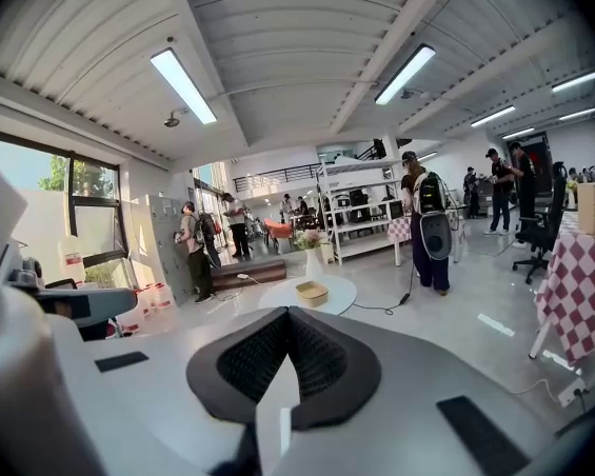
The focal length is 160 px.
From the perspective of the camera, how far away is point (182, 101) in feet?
4.48

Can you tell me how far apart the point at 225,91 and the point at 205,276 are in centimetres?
264.8

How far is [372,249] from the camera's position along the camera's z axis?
9.535 ft

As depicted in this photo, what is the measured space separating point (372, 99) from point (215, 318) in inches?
163.00

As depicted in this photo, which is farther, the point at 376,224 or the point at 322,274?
the point at 376,224

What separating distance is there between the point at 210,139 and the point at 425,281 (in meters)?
4.07

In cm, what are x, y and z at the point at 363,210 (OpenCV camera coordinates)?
(155.1, -64.5, 353.4)

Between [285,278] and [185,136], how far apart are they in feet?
10.24

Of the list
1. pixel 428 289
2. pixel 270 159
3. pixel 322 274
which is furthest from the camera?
pixel 270 159

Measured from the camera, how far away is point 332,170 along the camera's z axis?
2861 millimetres

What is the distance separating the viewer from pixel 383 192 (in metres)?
5.33

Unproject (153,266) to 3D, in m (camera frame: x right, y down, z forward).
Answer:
(-2.146, 0.451, 1.853)

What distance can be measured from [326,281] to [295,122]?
9.968ft

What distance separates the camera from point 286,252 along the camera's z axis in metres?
3.59

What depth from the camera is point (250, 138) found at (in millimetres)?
2852

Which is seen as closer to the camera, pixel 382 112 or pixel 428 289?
pixel 428 289

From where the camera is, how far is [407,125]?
2842 millimetres

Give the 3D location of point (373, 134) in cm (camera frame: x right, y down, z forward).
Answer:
(177.3, -238.2, 308.5)

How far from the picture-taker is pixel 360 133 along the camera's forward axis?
3056mm

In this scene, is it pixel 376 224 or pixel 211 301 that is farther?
pixel 376 224

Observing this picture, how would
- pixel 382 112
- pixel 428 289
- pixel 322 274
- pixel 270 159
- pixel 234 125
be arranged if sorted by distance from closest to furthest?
pixel 322 274 < pixel 428 289 < pixel 234 125 < pixel 382 112 < pixel 270 159

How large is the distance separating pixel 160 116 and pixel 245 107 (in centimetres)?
126.5

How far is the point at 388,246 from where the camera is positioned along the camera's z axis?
3.25 meters
